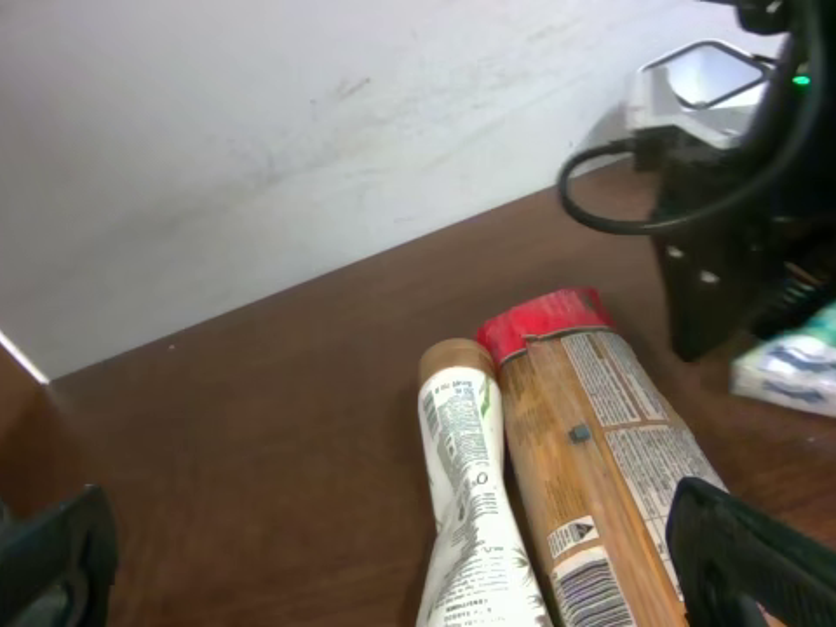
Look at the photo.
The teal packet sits 10.0 inches from the gripper's fingertips.
